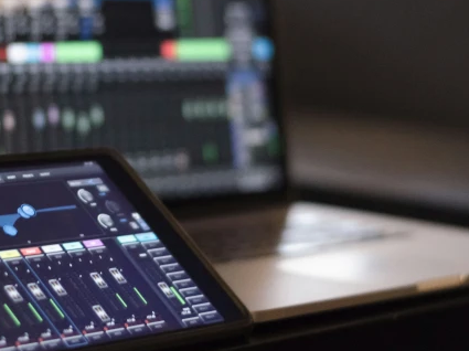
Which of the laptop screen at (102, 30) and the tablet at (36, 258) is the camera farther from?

laptop screen

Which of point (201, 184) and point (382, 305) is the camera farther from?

point (201, 184)

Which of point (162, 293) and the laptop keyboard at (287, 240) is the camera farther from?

laptop keyboard at (287, 240)

